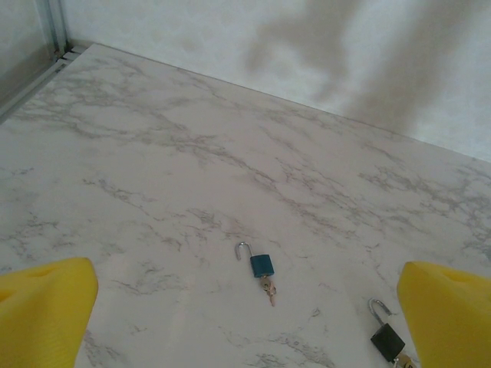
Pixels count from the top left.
The axial distance from the jaws to the blue padlock located at (261, 265) is 199 mm.
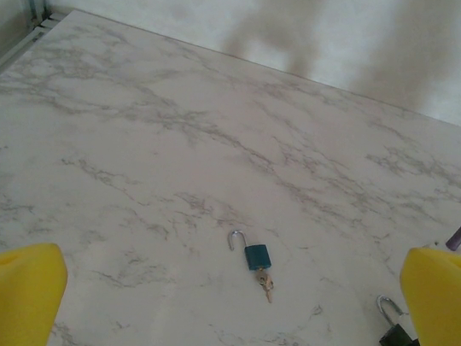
The axial distance from the jaws to the black padlock located at (396, 332) is 144 mm.
